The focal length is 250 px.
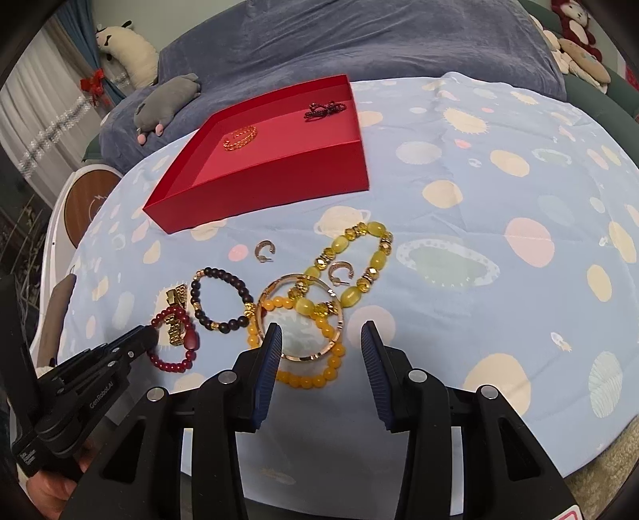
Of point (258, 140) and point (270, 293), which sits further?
point (258, 140)

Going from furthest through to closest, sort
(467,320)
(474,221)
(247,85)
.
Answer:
1. (247,85)
2. (474,221)
3. (467,320)

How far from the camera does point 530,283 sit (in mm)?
124

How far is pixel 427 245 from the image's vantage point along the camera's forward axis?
6.36 inches

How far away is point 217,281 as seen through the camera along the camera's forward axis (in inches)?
7.76

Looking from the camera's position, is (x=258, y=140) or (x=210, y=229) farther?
(x=258, y=140)

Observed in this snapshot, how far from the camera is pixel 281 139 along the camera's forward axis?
0.300 meters

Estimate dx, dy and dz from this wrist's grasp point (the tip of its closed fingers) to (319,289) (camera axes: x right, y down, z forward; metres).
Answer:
(-0.002, -0.023, 0.038)

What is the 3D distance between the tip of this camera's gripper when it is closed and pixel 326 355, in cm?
2.0

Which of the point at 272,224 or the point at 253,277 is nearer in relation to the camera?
the point at 253,277

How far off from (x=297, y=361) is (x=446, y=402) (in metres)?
0.098

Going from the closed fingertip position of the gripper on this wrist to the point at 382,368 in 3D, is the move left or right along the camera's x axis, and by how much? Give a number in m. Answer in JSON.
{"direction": "right", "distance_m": 0.021}

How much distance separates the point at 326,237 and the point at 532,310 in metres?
0.159

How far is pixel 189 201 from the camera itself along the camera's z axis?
8.38 inches

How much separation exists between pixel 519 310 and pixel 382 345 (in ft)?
0.342

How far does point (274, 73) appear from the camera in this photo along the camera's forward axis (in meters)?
0.776

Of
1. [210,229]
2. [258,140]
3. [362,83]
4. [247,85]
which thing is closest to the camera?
[210,229]

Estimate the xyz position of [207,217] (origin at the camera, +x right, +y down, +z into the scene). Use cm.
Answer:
(-11.7, -5.4, 23.3)

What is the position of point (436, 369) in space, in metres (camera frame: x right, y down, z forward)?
(0.065, 0.056, 0.120)

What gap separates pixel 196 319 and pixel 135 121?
1270 millimetres

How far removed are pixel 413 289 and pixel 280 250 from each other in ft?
0.344

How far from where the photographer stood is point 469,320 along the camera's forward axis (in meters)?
0.128

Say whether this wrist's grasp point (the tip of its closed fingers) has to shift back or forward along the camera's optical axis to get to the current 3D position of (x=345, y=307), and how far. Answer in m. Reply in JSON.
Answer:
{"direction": "forward", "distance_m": 0.026}

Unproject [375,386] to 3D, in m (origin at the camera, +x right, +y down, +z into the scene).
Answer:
(0.022, 0.047, 0.090)

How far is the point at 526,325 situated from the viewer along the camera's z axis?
0.112 metres

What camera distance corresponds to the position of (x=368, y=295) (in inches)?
6.11

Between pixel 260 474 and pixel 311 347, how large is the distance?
0.091 meters
